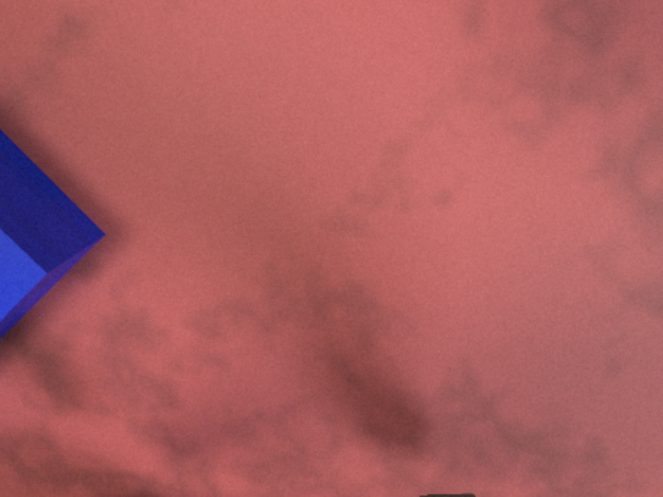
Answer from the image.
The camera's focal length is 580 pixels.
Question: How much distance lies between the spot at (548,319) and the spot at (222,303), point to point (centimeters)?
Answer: around 6.5 cm

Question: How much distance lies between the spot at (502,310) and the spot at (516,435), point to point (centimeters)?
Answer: around 3.0 cm

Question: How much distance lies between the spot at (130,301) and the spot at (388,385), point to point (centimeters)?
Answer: around 5.8 cm

